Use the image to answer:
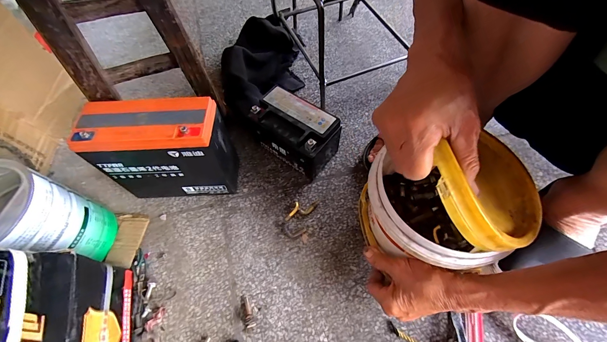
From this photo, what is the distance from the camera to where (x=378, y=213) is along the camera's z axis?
30.5 centimetres

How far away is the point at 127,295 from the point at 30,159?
0.927 ft

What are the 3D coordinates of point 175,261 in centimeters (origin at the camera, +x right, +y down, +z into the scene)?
(-20.6, 14.5, 42.7)

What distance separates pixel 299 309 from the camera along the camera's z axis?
38.9cm

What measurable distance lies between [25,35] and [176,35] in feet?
0.876

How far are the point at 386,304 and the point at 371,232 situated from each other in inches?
3.79

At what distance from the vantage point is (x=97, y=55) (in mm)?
674

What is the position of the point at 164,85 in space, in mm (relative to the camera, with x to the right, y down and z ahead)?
(-328, -202, 628)

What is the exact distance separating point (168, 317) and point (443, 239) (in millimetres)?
402

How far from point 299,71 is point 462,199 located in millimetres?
526

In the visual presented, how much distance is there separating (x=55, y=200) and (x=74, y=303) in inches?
5.56

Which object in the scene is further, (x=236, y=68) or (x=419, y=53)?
(x=236, y=68)

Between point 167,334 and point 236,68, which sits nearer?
point 167,334

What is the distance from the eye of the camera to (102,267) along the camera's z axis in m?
0.354

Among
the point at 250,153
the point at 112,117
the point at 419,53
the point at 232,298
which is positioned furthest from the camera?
the point at 250,153

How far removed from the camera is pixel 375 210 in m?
0.308

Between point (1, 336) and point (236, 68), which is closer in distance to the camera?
point (1, 336)

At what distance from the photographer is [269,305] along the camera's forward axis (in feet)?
1.290

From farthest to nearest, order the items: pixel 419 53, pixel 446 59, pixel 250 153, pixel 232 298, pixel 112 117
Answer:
pixel 250 153
pixel 232 298
pixel 112 117
pixel 419 53
pixel 446 59

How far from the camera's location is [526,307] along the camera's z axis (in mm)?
246

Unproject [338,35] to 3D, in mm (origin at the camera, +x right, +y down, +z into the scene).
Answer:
(93, -364, 714)

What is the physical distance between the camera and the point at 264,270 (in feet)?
1.369

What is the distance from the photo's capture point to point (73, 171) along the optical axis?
0.519 meters
